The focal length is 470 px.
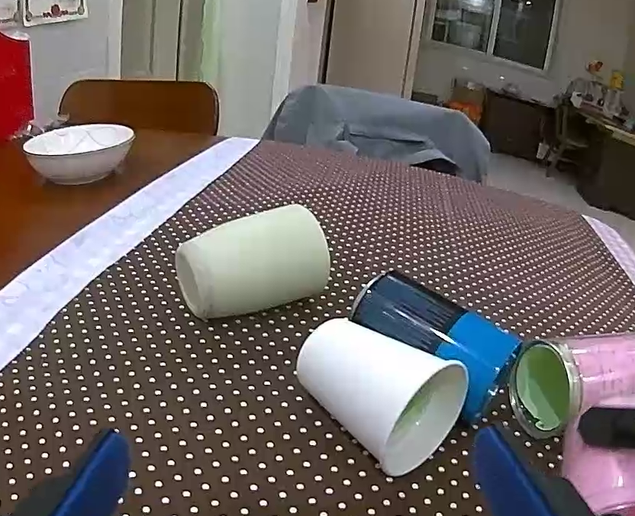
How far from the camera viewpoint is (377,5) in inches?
132.66

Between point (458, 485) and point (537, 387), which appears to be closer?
point (458, 485)

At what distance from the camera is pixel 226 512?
0.690 ft

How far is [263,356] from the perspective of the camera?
1.072 ft

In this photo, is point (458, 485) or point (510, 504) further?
point (458, 485)

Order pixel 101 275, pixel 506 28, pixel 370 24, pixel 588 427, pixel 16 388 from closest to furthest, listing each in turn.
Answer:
pixel 588 427
pixel 16 388
pixel 101 275
pixel 370 24
pixel 506 28

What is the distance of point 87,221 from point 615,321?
0.598m

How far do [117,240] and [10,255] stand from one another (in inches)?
4.61

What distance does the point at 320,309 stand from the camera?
387mm

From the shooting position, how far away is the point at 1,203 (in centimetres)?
51.9

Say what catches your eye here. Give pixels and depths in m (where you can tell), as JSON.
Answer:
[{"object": "blue-banded dark cup", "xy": [436, 330], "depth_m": 0.282}, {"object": "pale green cup", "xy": [253, 269], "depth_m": 0.337}, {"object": "white paper cup", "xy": [383, 391], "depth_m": 0.231}, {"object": "white bowl", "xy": [79, 151]}]

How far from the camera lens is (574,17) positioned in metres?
3.983

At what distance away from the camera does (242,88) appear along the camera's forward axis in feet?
7.635

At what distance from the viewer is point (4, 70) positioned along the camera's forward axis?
720 millimetres

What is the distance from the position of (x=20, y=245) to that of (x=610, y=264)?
2.436ft

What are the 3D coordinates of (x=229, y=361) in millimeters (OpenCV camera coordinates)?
(-61, 71, 317)

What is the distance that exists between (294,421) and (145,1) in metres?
2.385

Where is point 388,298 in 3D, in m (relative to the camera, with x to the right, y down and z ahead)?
(0.046, 0.026, 0.306)
